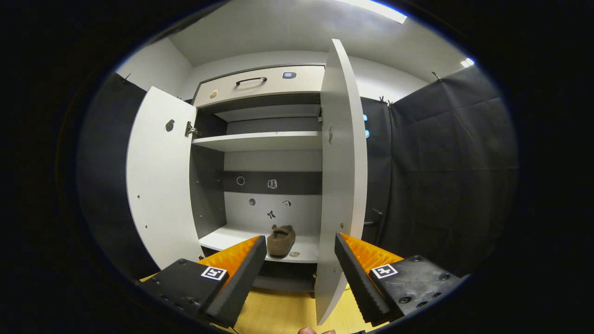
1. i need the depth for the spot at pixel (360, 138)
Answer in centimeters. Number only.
15.1
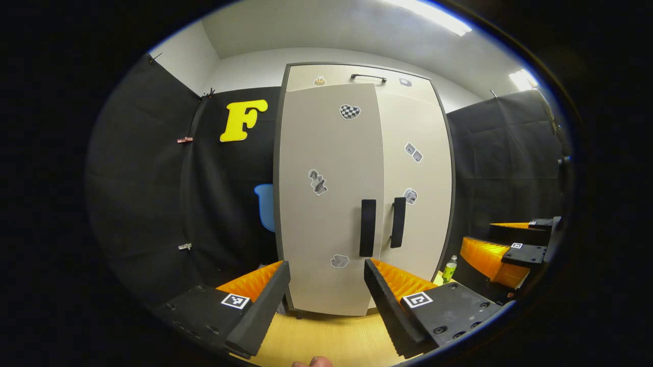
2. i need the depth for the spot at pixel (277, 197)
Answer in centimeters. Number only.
41.9
